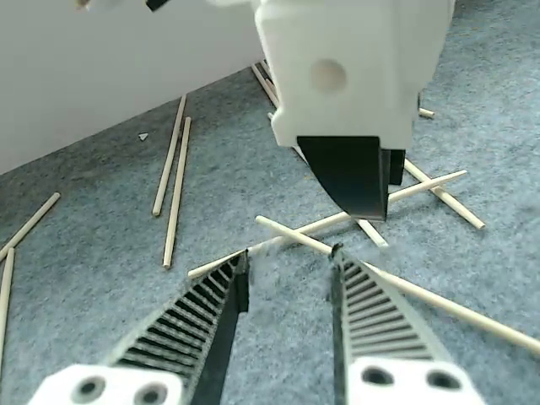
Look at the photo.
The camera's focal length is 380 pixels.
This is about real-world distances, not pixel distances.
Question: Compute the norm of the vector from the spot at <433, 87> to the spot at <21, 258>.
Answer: Around 15.1 inches

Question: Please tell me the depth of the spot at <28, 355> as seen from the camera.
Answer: Around 9.4 inches

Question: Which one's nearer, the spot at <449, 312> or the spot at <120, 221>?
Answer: The spot at <449, 312>

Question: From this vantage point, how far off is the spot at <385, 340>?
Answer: Around 3.5 inches

